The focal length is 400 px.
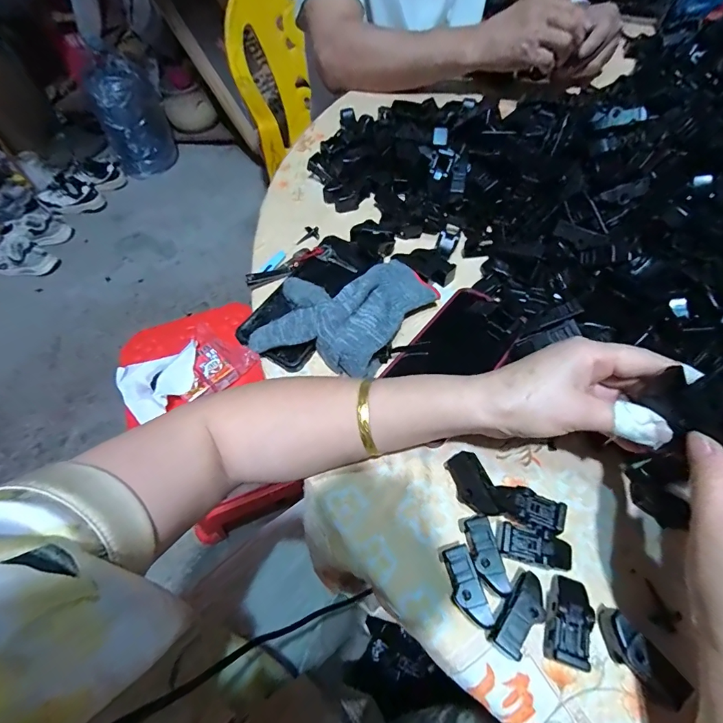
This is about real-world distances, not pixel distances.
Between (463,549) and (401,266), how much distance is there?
0.875 feet

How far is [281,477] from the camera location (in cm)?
29.9

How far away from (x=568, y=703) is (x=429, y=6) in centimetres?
104.7

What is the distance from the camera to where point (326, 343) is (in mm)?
353

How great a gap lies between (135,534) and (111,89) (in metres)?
2.19

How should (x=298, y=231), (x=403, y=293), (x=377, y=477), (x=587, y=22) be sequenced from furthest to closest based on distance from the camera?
(x=587, y=22)
(x=298, y=231)
(x=403, y=293)
(x=377, y=477)

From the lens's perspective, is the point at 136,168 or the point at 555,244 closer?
the point at 555,244

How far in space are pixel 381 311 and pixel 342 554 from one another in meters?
0.20

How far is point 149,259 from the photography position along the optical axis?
1716 millimetres

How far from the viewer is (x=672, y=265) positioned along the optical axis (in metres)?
0.34

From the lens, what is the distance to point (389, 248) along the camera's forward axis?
0.44m

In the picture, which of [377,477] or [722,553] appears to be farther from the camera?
[377,477]

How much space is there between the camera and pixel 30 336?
154.3 cm

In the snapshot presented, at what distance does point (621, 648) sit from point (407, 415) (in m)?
0.19

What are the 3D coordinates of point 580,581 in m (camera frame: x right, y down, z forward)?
(0.147, 0.148, 0.268)

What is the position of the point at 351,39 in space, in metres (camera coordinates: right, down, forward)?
(-0.016, -0.515, 0.636)

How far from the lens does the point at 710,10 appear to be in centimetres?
66.7

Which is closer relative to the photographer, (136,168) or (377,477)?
(377,477)

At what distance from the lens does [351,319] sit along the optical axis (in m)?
0.35

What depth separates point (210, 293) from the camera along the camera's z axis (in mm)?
1617

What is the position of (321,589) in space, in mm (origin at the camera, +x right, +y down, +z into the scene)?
(-51, 290, 506)

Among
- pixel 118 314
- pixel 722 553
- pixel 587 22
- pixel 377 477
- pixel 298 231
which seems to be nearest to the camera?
pixel 722 553

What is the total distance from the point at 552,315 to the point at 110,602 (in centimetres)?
36.2
